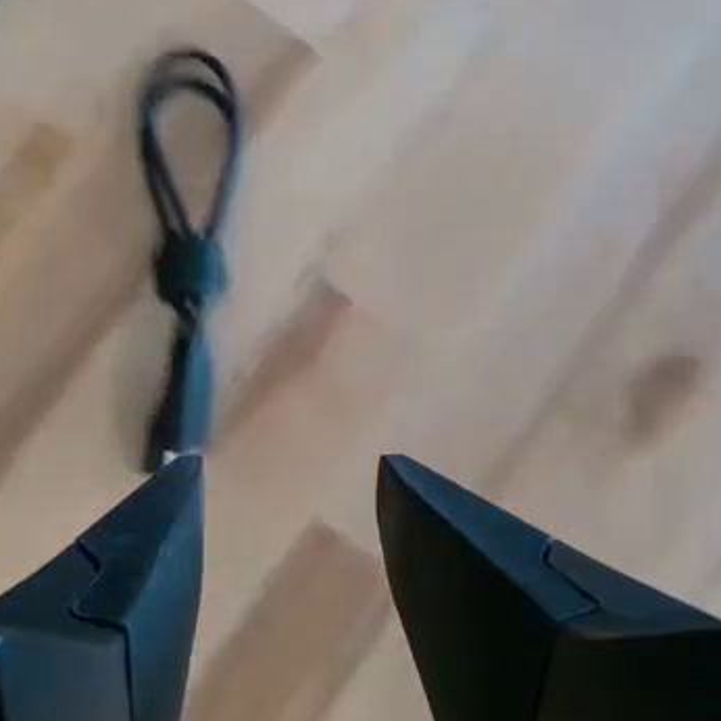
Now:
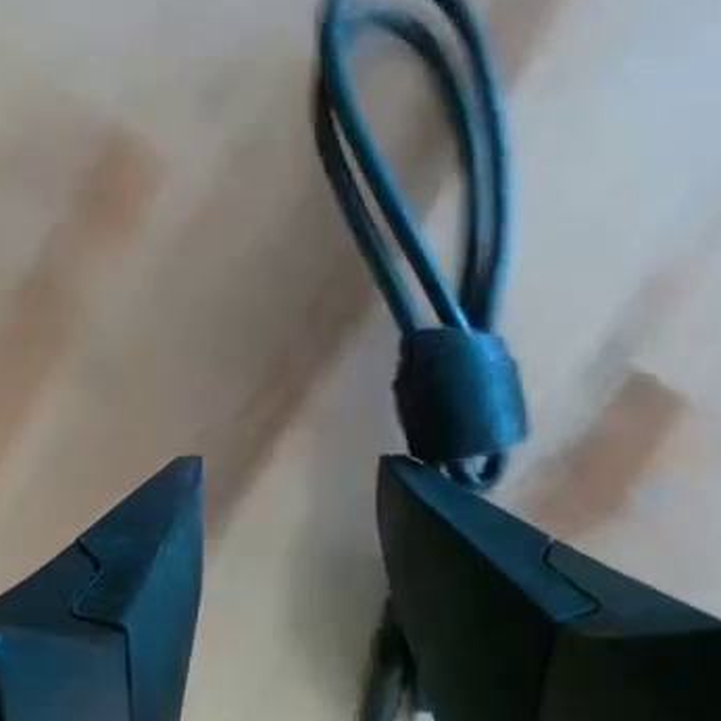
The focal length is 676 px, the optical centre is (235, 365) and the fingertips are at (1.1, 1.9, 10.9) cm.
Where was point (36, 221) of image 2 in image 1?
out of view
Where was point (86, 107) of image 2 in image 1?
[25, 103]
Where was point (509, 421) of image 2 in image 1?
[216, 275]
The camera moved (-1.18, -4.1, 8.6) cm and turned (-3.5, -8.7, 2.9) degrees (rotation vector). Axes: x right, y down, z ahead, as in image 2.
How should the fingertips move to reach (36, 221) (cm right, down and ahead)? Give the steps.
Match in image 1: out of view, so can't triangulate
Depth by eye ≈ 12.3 cm
Right of the camera = (x - centre x) × depth / focal length = (36 - 235) × 12.3 / 676 = -3.6 cm
Down from the camera = (y - centre y) × depth / focal length = (221 - 365) × 12.3 / 676 = -2.6 cm
Offset = (right, down, depth) - fingertips = (-3.6, -2.6, 12.3) - (1.1, 1.9, 10.9) = (-4.7, -4.5, 1.4) cm
Between the fingers? no
